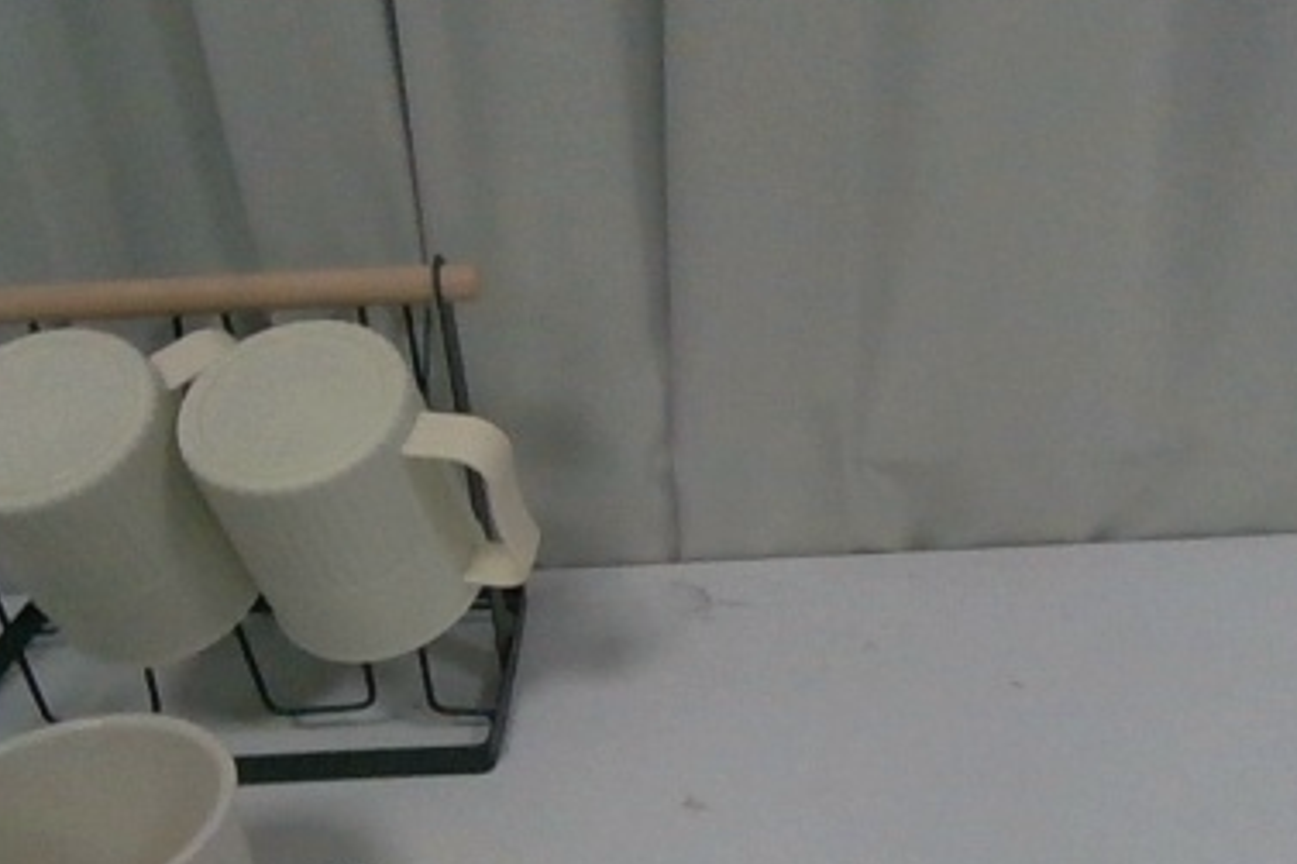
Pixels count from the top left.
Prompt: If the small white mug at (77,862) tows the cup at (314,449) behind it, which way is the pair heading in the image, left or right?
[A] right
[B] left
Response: B

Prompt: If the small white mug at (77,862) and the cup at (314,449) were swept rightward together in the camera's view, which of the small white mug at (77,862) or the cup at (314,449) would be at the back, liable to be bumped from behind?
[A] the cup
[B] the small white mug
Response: B

